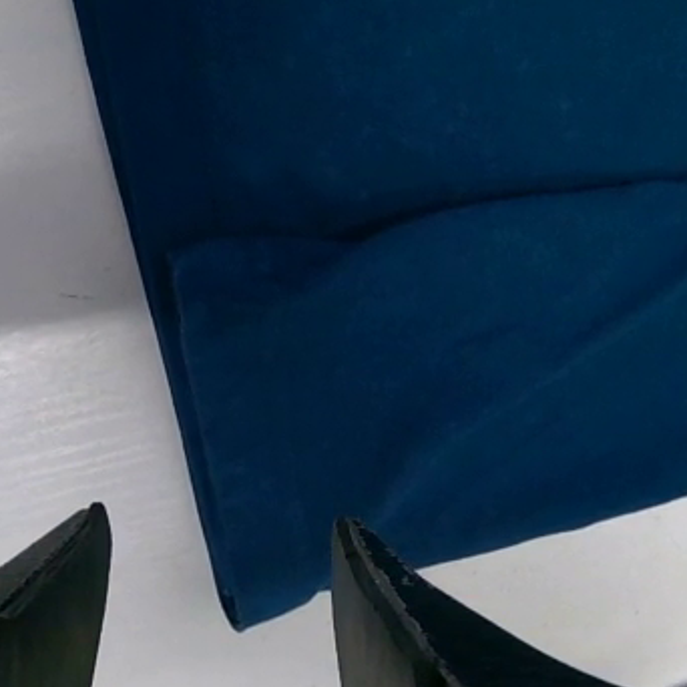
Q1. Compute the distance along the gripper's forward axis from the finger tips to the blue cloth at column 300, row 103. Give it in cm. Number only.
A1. 9.5

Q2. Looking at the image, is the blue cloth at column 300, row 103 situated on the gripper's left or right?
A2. right

